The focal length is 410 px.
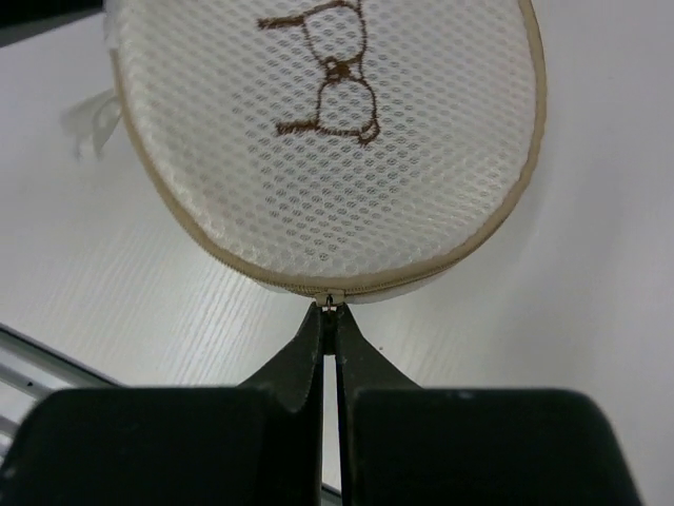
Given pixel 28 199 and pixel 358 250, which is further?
pixel 28 199

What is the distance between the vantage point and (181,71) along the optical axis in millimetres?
129

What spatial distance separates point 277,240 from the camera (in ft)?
0.425

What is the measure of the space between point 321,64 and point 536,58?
77mm

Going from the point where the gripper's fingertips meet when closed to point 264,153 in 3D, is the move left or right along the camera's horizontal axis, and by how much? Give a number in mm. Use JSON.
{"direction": "left", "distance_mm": 20}

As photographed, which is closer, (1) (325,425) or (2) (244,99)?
(1) (325,425)

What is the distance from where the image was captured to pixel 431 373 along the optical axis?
0.258 m

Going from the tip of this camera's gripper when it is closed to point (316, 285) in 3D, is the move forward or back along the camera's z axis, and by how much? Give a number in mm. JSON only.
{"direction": "back", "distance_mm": 19}

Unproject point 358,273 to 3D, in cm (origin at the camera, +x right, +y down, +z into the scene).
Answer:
(0.7, 0.6, 13.1)

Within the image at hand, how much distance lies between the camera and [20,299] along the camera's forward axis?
0.284 meters

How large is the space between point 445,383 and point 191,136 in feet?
0.685

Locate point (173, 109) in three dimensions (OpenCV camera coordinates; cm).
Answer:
(-5.0, -4.5, 12.8)

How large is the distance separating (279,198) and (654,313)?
0.253m

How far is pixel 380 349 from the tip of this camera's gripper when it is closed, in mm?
124

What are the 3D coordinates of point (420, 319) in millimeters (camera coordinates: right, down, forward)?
(54, 42, 262)

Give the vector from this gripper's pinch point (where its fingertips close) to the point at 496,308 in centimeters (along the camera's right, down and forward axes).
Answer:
(10.4, 1.4, 11.0)

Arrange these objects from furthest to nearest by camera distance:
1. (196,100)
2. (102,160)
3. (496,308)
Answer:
(102,160) > (496,308) > (196,100)

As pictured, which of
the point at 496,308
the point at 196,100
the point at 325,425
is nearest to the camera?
the point at 325,425

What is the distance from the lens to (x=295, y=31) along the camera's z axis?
13.5 centimetres

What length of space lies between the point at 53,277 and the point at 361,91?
263 mm

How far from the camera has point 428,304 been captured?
0.861 ft

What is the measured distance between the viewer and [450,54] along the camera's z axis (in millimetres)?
140

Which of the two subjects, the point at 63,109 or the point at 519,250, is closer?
the point at 519,250

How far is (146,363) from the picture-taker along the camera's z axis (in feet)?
0.895

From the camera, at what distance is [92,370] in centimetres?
27.5

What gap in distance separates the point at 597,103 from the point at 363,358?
0.880 ft

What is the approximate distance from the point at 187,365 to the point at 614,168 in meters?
0.305
